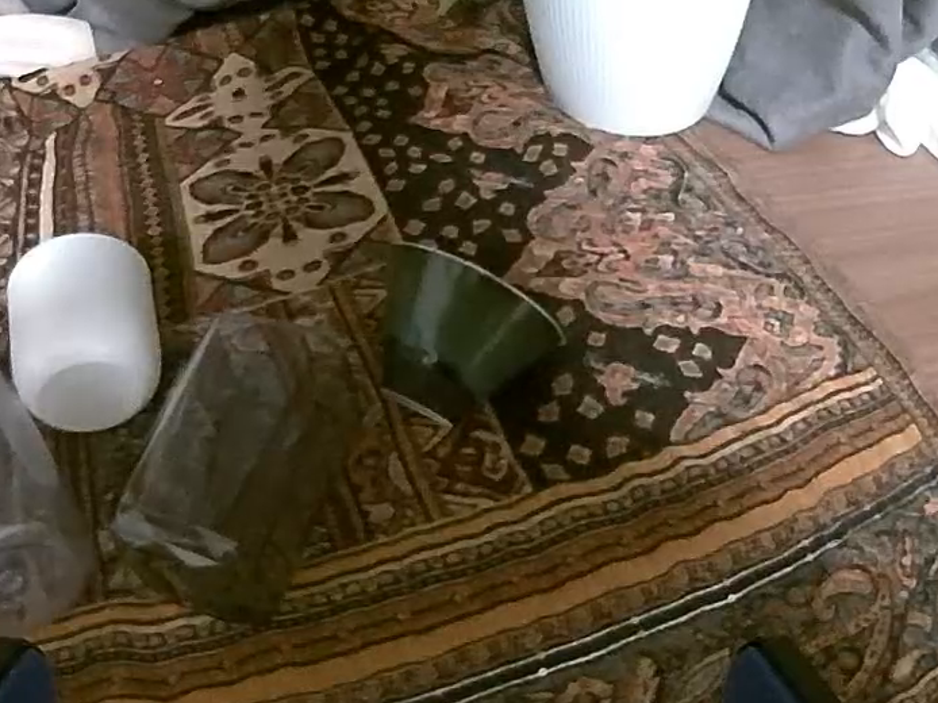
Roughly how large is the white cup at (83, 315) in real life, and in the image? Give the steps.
Actual size: about 8.6 cm
Endpoints: (80, 232), (88, 431)
Apparent size = sqrt((88 - 80)^2 + (431 - 232)^2) = 199 px
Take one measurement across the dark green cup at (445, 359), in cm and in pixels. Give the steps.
Actual size: about 5.7 cm
Endpoints: (422, 407), (489, 273)
Apparent size = sqrt((489 - 422)^2 + (407 - 273)^2) = 150 px
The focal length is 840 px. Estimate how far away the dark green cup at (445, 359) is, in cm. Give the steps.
Depth = focal length * actual size / apparent size = 840 * 5.7 / 150 = 31.9 cm
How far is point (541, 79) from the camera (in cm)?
48.0
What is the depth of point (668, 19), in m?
0.37
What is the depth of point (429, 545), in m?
0.31
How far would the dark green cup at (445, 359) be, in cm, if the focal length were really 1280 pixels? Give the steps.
Depth = focal length * actual size / apparent size = 1280 * 5.7 / 150 = 48.6 cm
